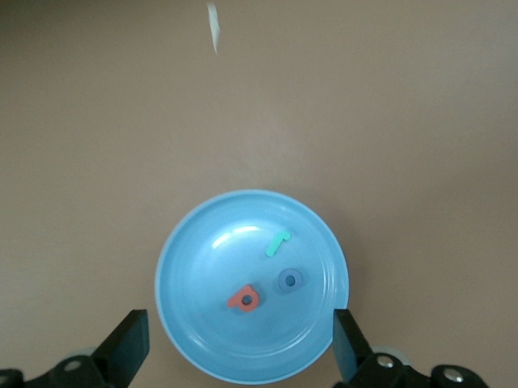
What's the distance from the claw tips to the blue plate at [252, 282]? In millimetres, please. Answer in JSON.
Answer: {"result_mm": 173}
